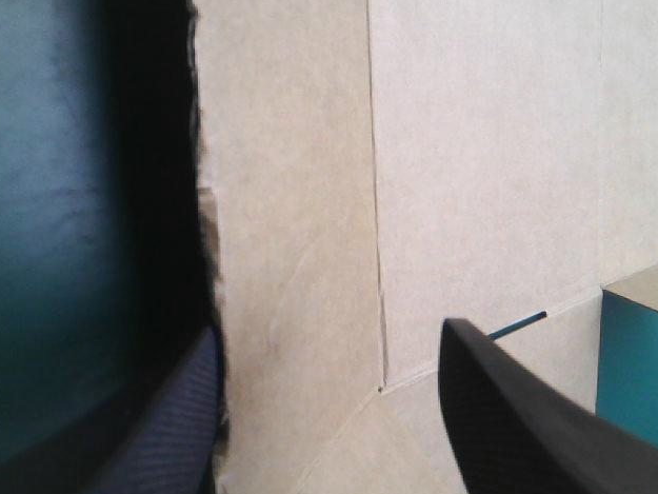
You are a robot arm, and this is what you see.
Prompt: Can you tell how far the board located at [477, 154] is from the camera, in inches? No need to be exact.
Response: 9 inches

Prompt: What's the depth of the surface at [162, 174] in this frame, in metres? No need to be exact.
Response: 0.15 metres

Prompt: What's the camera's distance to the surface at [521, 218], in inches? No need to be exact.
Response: 10 inches

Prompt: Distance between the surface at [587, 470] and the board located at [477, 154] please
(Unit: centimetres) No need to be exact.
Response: 19 centimetres

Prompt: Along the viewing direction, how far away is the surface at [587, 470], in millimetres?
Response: 65 millimetres

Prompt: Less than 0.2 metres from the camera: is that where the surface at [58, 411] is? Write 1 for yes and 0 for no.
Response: 1

